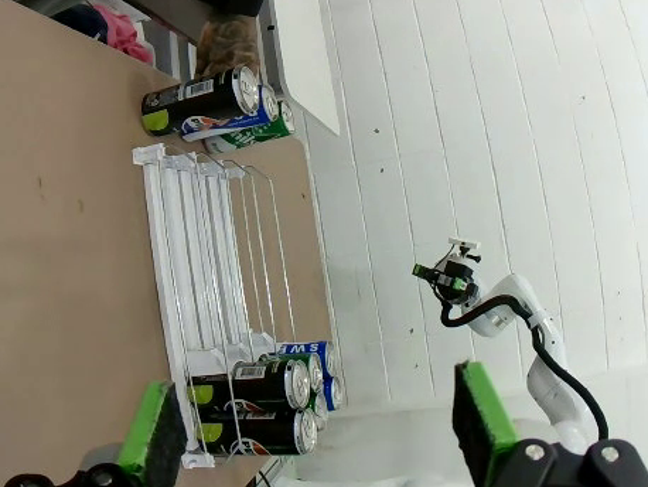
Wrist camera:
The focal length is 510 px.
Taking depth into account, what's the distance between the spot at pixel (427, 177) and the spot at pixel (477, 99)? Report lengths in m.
0.40

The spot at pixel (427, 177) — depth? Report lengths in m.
2.09

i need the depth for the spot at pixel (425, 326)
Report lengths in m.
2.10

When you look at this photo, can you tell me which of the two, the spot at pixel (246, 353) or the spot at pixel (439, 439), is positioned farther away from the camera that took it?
spot at pixel (439, 439)

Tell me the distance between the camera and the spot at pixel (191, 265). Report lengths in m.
0.64

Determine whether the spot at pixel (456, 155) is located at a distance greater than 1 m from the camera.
yes

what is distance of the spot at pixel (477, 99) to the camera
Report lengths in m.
2.04

